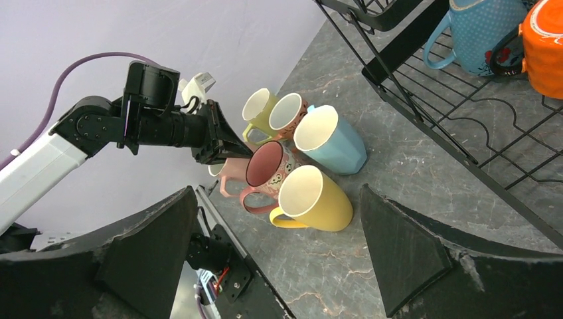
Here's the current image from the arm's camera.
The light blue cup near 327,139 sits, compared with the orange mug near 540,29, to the left in the photo.
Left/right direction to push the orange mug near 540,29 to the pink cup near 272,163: left.
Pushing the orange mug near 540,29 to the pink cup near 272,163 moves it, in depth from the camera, farther
